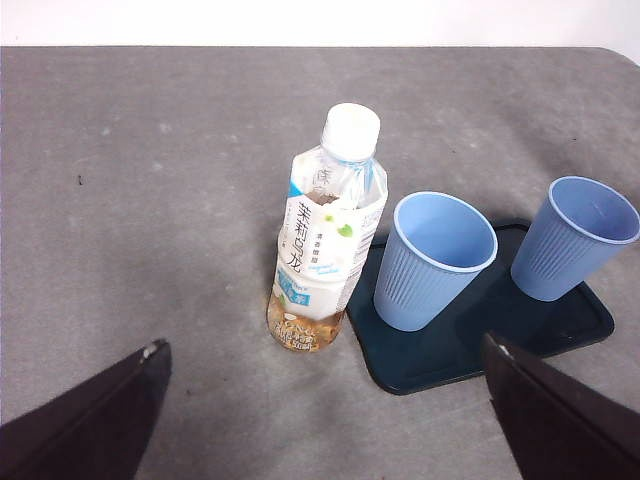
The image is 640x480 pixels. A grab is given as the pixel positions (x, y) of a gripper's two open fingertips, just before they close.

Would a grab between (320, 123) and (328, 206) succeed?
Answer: Yes

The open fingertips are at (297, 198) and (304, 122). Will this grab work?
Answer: No

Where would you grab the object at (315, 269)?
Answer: [[284, 141], [409, 176]]

